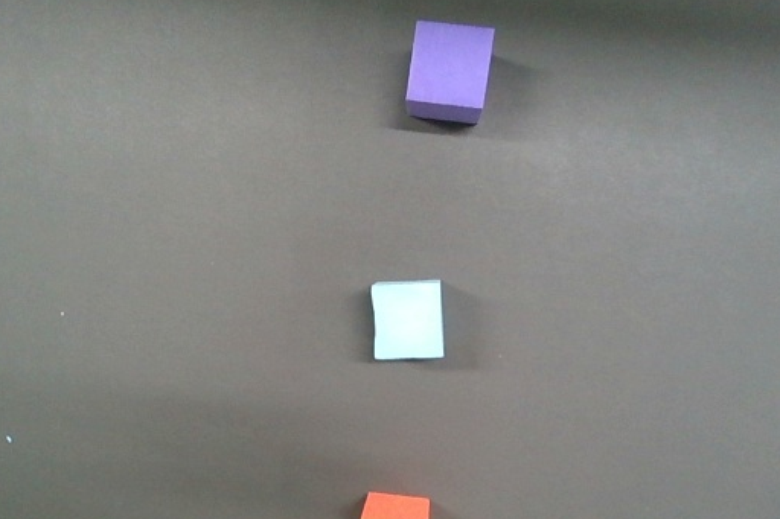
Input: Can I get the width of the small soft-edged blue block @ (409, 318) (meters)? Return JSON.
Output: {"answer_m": 0.06}
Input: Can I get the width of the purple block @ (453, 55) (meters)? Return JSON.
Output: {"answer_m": 0.06}
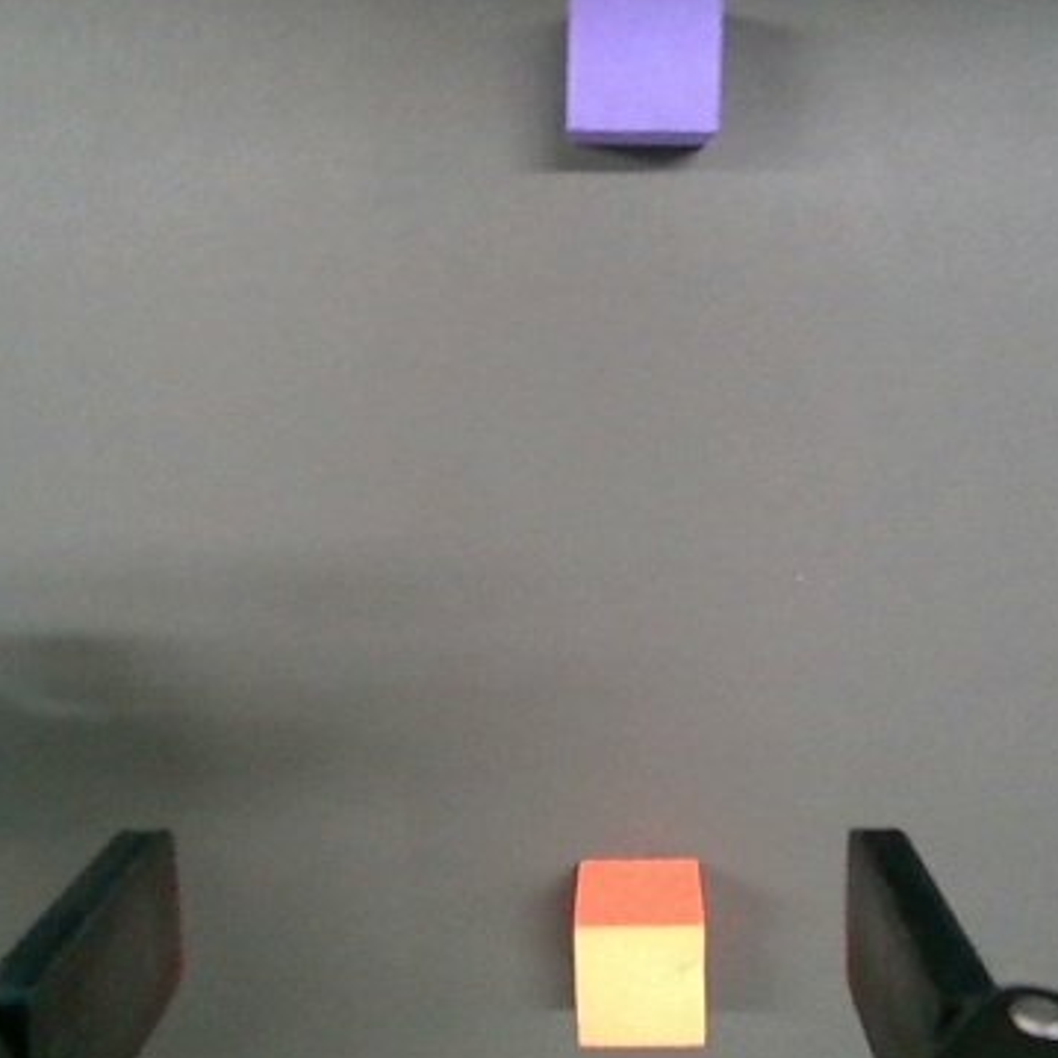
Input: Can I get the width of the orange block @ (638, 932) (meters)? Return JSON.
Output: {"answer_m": 0.06}
